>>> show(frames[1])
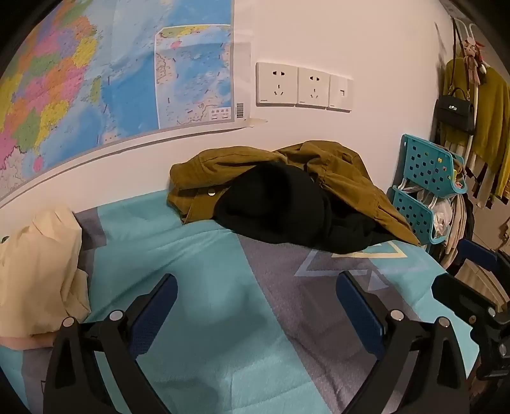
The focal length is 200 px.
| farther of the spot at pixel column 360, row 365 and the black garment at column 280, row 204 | the black garment at column 280, row 204 |
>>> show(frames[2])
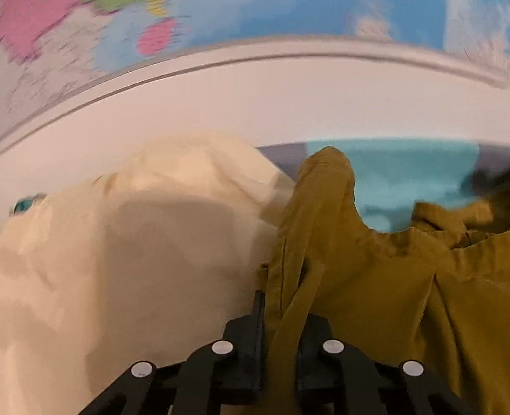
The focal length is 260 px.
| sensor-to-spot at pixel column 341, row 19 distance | 18.5 centimetres |
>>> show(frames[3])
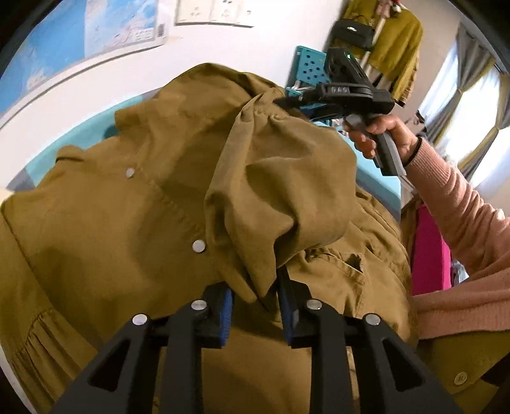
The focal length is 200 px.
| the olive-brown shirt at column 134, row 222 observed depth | 14.7 centimetres |
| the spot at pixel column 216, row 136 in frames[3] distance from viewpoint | 19.7 centimetres |
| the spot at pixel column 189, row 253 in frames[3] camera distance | 14.1 centimetres |
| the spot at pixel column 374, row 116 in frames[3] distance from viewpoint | 17.6 centimetres |
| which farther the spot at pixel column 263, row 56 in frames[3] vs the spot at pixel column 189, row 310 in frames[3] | the spot at pixel column 263, row 56 in frames[3] |
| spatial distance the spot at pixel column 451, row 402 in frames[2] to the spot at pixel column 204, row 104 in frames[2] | 26.5 centimetres |
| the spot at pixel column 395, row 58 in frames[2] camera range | 20.7 centimetres |
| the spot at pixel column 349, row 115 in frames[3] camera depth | 18.8 centimetres |
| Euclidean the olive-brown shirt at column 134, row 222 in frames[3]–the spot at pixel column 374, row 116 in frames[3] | 27.2 centimetres |
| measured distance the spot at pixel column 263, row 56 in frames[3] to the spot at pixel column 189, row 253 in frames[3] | 59.0 centimetres |
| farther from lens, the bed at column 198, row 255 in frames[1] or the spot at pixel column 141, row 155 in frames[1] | the spot at pixel column 141, row 155 in frames[1] |
